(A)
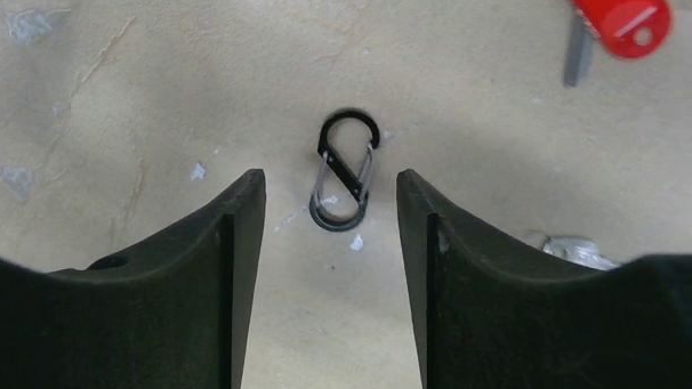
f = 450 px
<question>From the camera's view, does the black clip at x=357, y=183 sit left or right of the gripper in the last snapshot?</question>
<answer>Right</answer>
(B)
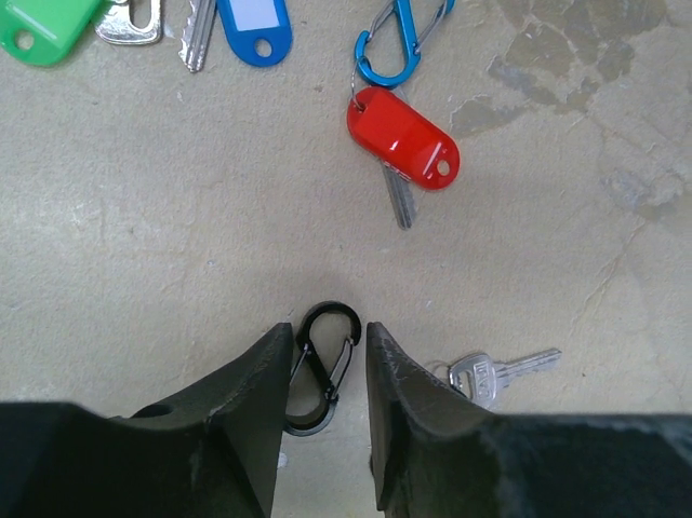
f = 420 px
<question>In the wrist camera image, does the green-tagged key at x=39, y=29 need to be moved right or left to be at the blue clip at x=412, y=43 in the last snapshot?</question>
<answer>Right</answer>
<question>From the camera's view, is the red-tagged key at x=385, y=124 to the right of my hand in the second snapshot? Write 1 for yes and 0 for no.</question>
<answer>1</answer>
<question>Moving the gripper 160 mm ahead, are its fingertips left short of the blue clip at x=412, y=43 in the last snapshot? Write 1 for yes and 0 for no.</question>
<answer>0</answer>
